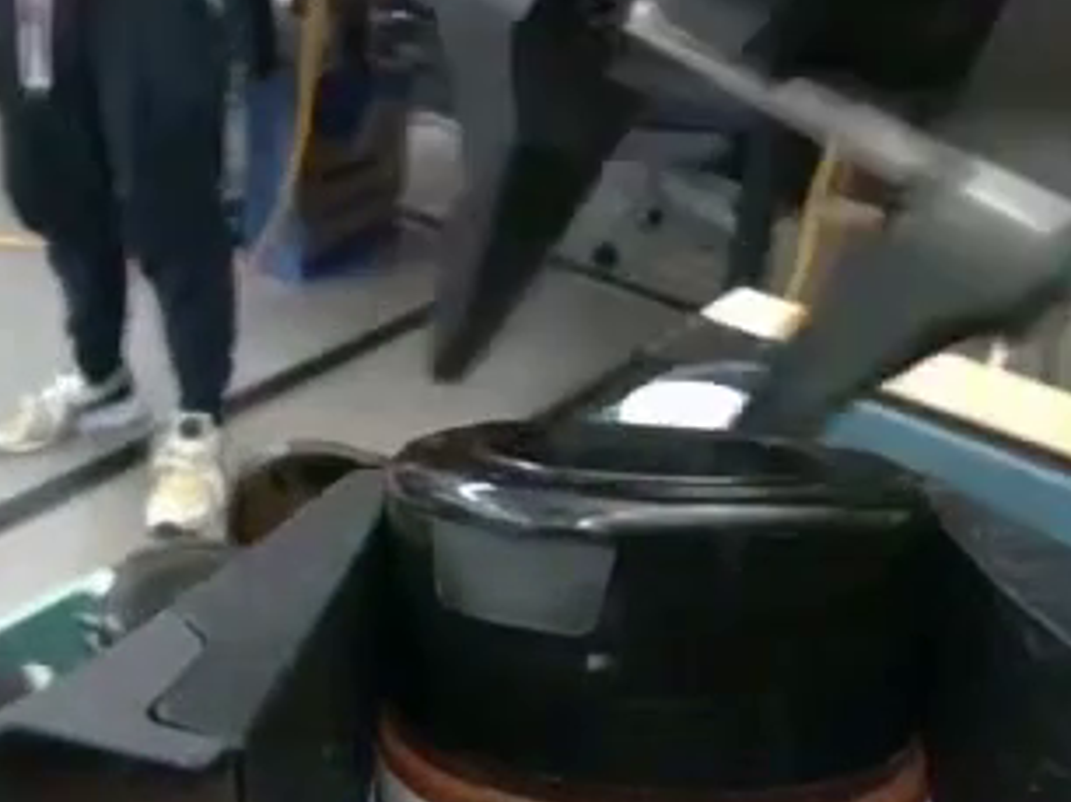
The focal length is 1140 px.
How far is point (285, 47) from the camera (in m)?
2.613
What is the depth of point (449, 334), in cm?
23.3
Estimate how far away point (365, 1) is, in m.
2.476
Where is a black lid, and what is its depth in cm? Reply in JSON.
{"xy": [666, 579], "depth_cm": 7.5}
